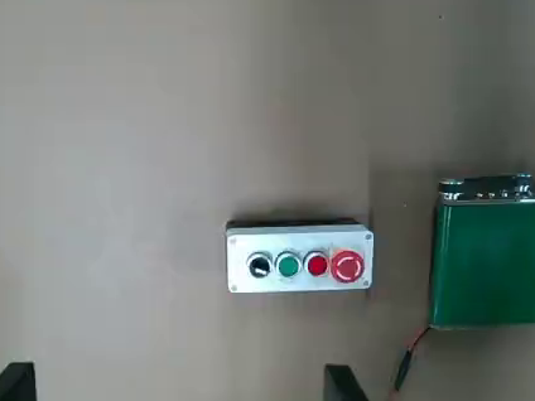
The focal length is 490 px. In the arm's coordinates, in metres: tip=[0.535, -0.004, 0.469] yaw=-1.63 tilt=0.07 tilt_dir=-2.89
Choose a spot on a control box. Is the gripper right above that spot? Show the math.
Control box: pixel (326, 256)
Going straight down, the gripper lands at: (200, 181)
Gap right in the image ≈ 0.146 m
Gap up in the image ≈ -0.079 m
Image right, in the arm's axes = (cos(yaw), sin(yaw)) = (cos(-1.63), sin(-1.63)) = (-0.059, -0.998)
Image up, in the arm's axes = (-sin(yaw), cos(yaw)) = (0.998, -0.059)
Move = gap right * image right + gap up * image up = 0.146 * (-0.059, -0.998) + (-0.079) * (0.998, -0.059) = (-0.087, -0.141) m
New position = tip + move = (0.535, -0.004) + (-0.087, -0.141) = (0.448, -0.145) m
Length of the move = sqrt((-0.087)^2 + (-0.141)^2) = 0.166 m
Lined up (within 0.02 m)? 0.166 >= 0.02, so no
